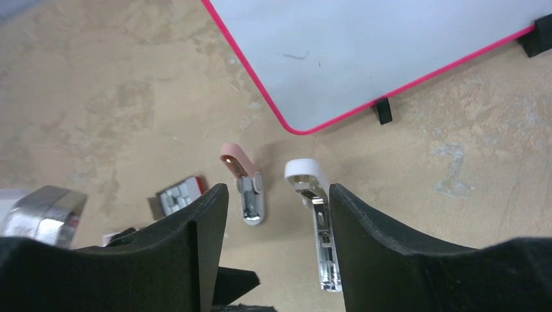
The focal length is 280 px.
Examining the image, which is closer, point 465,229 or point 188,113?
point 465,229

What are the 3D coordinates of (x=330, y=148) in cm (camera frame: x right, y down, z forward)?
(5.8, -1.4, 33.3)

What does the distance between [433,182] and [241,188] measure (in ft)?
0.71

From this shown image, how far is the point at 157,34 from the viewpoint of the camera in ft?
1.40

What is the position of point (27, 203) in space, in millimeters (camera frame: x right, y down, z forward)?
(-133, 22, 146)

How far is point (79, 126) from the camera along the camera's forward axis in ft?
1.53

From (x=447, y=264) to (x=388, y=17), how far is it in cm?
24.5

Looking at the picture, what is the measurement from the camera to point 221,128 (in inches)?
15.00

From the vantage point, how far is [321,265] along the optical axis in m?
0.31

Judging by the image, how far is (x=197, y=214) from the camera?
0.327 feet

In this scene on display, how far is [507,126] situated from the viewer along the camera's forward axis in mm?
279

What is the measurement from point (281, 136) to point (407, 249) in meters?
0.29

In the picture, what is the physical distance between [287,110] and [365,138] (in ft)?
0.33

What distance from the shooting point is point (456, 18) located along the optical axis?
0.24 metres

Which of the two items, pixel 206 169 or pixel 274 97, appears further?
pixel 206 169

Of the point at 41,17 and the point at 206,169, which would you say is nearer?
the point at 206,169

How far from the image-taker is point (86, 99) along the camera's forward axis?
0.47 metres

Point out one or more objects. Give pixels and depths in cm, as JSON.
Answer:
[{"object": "pink mini stapler", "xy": [243, 178], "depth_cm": 34.2}, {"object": "staples", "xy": [176, 197], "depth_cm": 38.6}]
